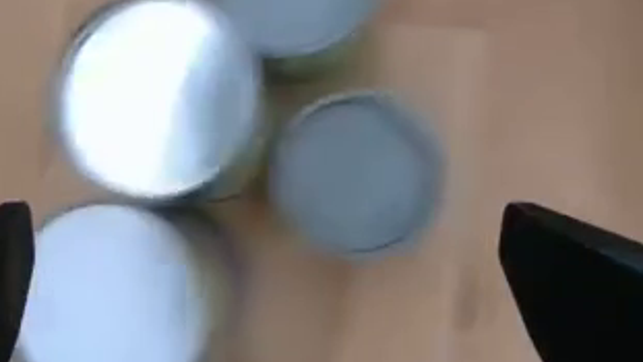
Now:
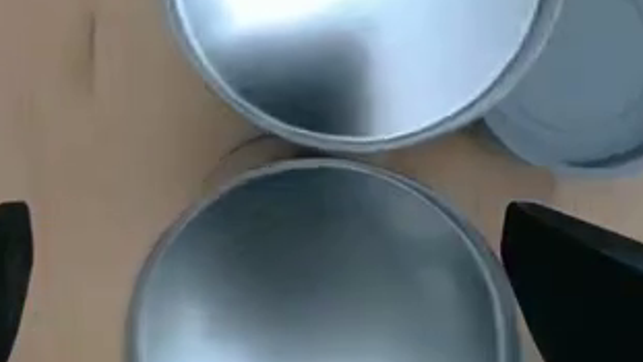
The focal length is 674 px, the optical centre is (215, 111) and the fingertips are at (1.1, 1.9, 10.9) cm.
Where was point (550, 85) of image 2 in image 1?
[333, 190]
